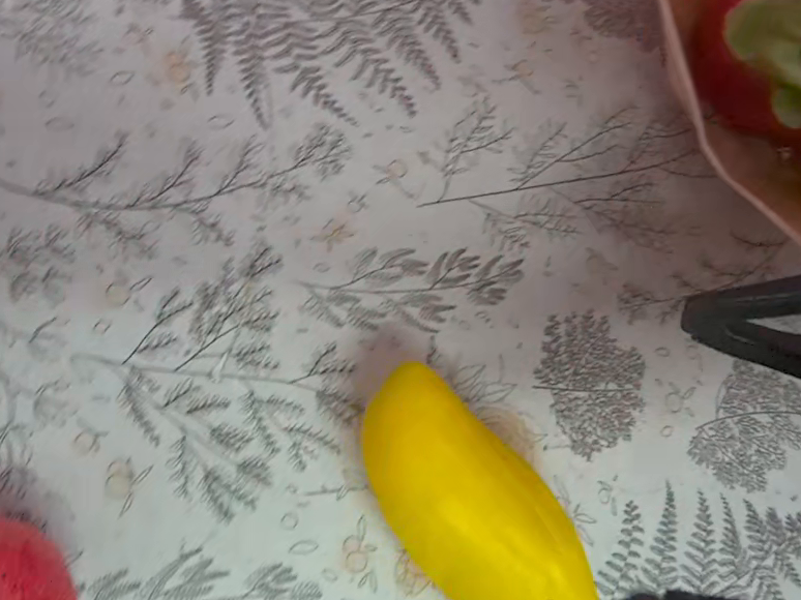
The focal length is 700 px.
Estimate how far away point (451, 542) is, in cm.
25.0
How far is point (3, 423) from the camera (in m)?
0.26
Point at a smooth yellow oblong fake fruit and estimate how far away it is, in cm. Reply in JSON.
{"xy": [477, 520], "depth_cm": 24.9}
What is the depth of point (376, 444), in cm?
26.5
